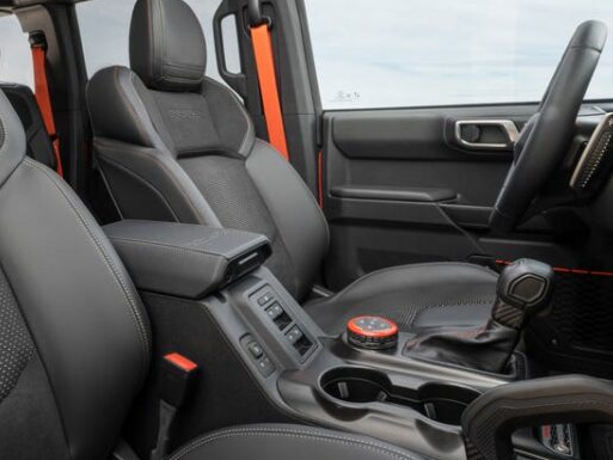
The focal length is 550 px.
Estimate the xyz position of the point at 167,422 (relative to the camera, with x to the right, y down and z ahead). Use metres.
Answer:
(-0.29, 0.40, 1.14)

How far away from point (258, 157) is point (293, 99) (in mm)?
642

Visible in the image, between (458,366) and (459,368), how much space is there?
0.10 feet

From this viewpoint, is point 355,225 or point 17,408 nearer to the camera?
point 17,408

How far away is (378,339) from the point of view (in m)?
1.30

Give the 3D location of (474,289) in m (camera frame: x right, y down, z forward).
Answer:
(0.50, 0.18, 1.82)

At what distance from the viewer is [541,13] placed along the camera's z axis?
93.1 inches

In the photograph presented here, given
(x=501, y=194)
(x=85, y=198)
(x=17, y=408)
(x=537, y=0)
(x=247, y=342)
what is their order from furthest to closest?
(x=85, y=198) > (x=537, y=0) > (x=501, y=194) > (x=247, y=342) > (x=17, y=408)

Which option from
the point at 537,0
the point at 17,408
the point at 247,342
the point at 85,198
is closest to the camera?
the point at 17,408

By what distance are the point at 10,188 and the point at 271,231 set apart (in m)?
1.17

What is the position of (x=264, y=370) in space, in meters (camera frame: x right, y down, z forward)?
(-0.09, 0.28, 1.13)

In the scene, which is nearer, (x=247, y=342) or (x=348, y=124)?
(x=247, y=342)

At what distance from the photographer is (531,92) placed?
2.42 metres

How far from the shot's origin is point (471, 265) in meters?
2.00

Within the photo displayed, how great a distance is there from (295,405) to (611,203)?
0.95m

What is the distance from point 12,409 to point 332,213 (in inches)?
76.1

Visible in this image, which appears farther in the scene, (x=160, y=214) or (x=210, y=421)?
(x=160, y=214)

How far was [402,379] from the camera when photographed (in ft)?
3.93

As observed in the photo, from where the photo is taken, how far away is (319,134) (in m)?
2.70

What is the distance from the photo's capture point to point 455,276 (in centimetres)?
191

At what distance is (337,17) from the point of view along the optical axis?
2.74m

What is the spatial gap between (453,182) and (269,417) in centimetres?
156

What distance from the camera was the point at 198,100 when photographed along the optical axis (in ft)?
6.52
